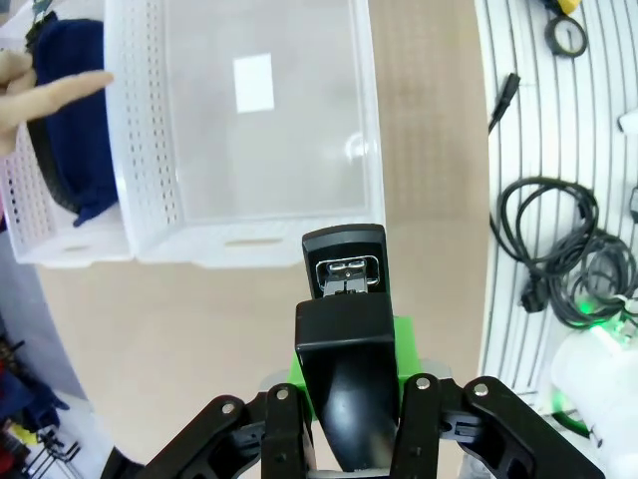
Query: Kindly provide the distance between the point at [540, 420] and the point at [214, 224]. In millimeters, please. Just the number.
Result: 324
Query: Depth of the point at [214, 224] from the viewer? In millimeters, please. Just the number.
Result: 347
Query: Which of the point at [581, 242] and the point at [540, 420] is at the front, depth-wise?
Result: point at [540, 420]
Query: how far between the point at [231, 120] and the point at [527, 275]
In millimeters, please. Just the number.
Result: 423
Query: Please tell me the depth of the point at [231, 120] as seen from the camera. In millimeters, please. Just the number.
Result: 316
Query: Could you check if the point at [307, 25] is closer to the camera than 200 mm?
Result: nope
